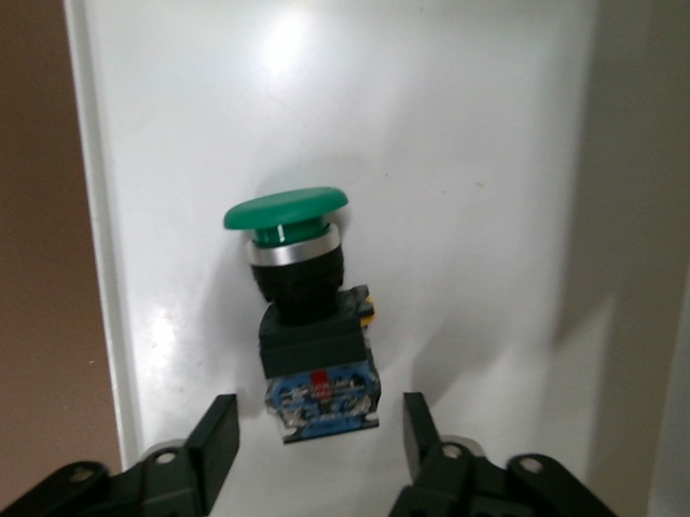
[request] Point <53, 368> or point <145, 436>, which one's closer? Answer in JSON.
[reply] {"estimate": "point <145, 436>"}
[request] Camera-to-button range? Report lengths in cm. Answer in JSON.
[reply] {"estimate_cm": 12.7}
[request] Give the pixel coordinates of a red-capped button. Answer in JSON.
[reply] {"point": null}
